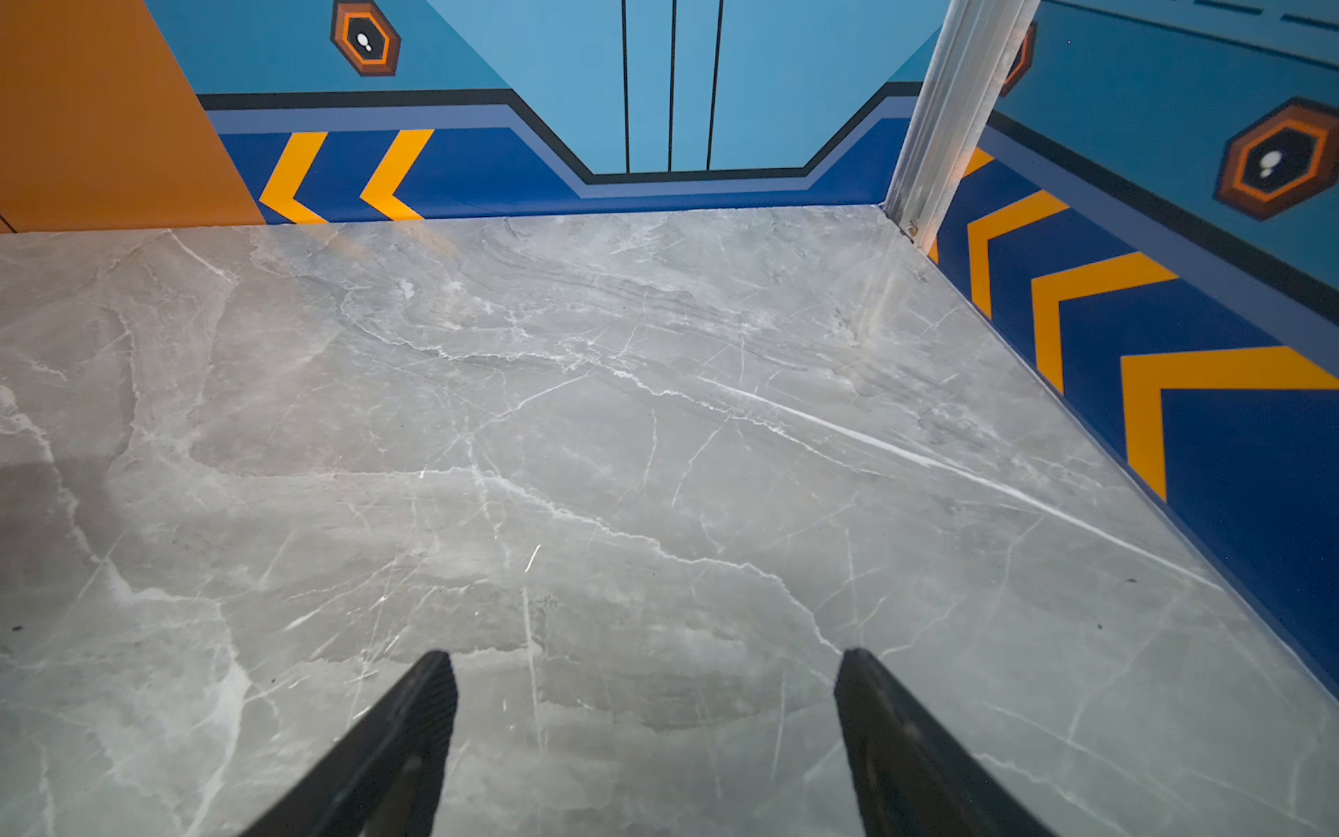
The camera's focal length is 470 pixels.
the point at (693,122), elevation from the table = 52 mm
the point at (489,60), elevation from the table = 94 mm
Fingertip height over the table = 78 mm
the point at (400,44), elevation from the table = 104 mm
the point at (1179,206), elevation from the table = 73 mm
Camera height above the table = 181 mm
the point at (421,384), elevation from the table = 0 mm
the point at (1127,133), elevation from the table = 92 mm
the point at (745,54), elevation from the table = 96 mm
